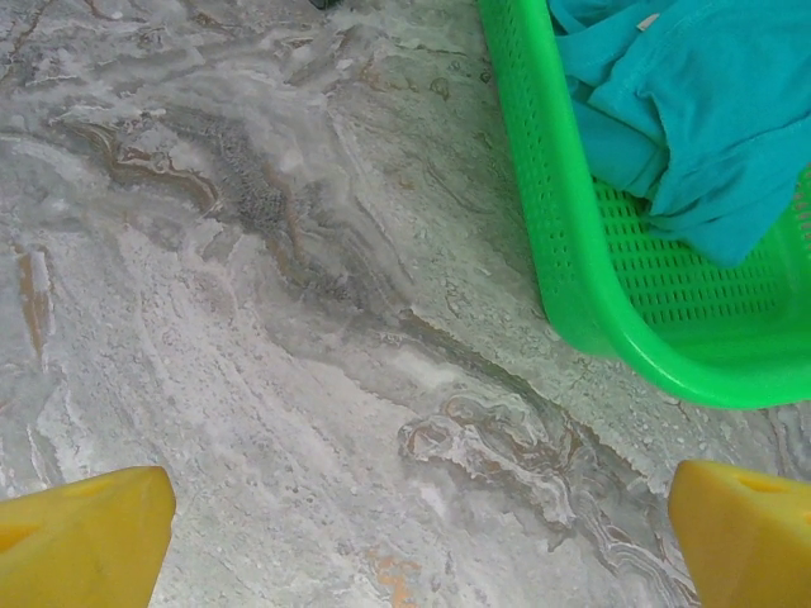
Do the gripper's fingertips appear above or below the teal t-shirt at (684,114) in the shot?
below
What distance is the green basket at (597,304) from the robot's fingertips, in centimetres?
12.4
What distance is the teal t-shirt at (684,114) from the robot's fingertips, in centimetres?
26.5
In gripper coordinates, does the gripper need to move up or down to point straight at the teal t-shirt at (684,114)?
up
